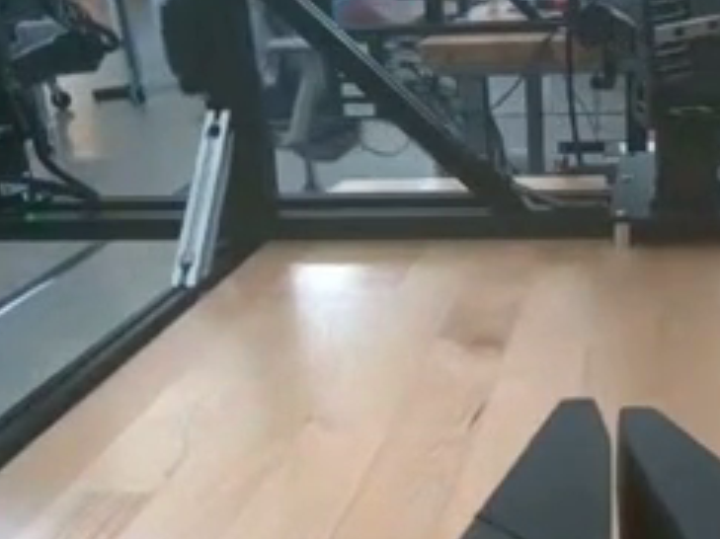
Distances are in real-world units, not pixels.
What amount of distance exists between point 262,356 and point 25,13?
1.421ft

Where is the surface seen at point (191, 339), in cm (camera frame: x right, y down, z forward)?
(-10.2, 4.4, 63.9)

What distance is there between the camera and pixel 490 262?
71.6 centimetres

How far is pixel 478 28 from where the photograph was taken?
2.048 m

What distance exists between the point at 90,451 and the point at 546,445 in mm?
455

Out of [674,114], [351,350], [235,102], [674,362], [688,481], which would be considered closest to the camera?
[688,481]

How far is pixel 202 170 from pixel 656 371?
1.319 ft

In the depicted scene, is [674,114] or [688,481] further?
[674,114]

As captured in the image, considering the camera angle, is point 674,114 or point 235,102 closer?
point 674,114

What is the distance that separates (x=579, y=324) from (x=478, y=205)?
216 millimetres

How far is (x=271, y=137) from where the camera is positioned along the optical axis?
31.48 inches

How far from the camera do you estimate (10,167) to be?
2.870 feet

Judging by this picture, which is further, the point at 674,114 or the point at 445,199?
the point at 445,199

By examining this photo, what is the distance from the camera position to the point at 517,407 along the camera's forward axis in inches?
19.69

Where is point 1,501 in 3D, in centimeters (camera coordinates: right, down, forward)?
(-16.0, 10.7, 47.7)

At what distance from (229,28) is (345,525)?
458 mm

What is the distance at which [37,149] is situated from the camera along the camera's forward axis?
88.0cm

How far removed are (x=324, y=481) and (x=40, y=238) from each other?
495mm

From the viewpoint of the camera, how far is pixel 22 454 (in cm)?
52.0

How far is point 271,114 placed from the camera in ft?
2.606

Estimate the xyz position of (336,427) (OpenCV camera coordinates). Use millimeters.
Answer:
(-10, 81, 502)

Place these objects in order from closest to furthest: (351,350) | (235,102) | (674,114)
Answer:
(351,350)
(674,114)
(235,102)

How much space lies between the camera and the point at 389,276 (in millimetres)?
705
